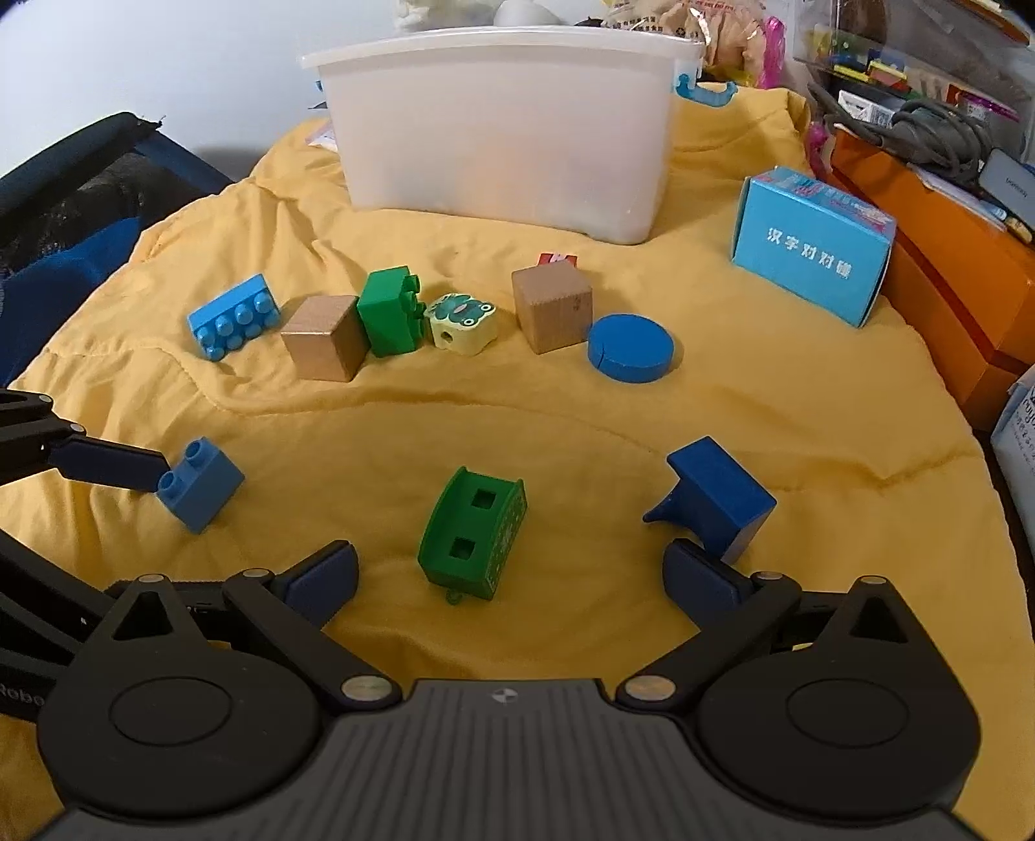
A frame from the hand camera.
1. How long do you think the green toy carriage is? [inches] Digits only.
1.6
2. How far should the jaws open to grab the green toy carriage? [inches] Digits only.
1.0
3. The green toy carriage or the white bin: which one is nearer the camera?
green toy carriage
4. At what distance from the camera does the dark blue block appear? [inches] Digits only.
4.8
